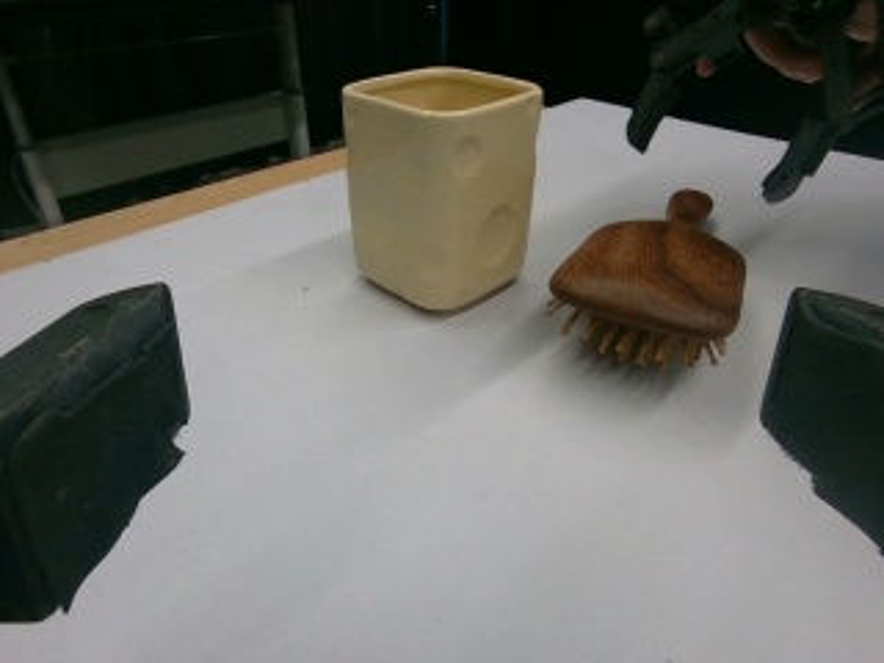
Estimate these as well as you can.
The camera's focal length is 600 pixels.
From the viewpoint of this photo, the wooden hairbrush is 26.0 centimetres away.
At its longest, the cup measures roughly 14.1 centimetres.
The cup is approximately 9.7 centimetres in width.
